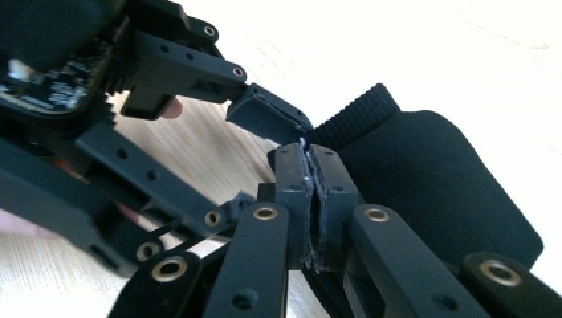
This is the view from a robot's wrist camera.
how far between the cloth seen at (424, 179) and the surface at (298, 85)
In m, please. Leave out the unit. 0.106
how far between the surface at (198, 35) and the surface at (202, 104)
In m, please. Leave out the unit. 0.072
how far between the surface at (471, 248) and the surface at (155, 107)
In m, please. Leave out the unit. 0.146
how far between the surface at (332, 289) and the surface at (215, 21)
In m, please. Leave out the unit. 0.206
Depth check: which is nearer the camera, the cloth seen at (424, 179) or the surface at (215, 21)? cloth seen at (424, 179)
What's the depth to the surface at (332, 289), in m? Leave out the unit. 0.095
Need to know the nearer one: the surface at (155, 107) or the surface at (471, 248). surface at (471, 248)
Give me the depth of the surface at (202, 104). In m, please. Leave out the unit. 0.192
